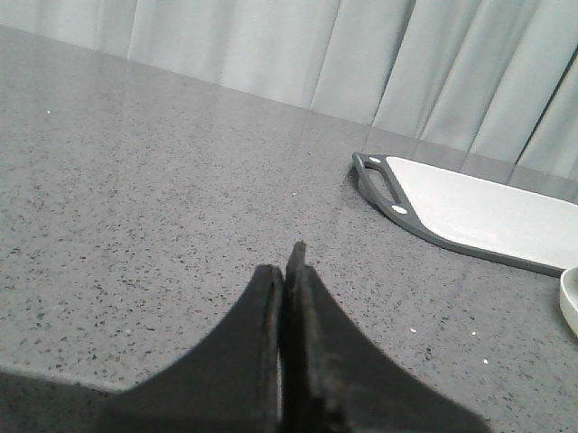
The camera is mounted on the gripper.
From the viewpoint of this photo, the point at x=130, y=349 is 20.1 cm away.
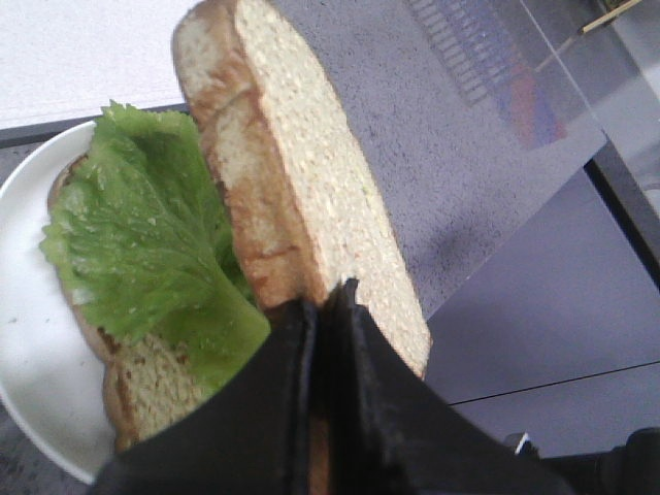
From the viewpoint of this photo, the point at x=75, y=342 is 21.3 cm away.
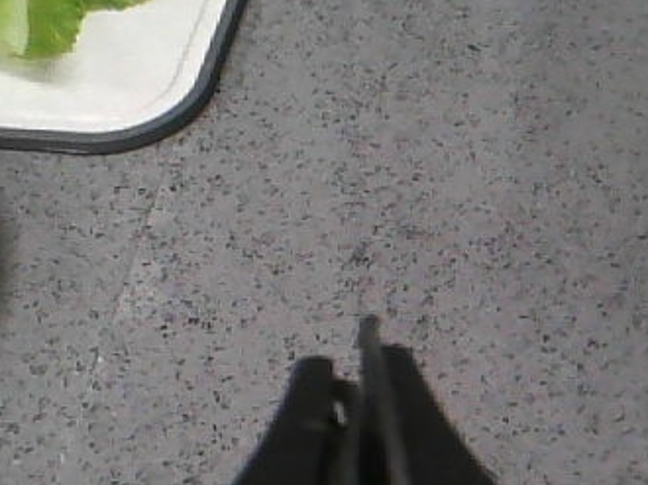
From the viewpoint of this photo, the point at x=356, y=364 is 32.5 cm away.
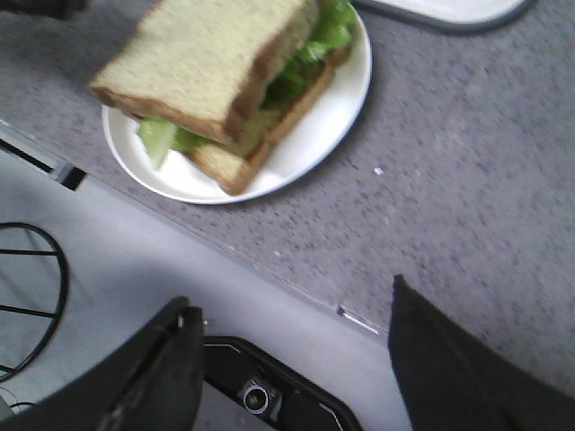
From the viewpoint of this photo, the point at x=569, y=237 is 23.4 cm away.
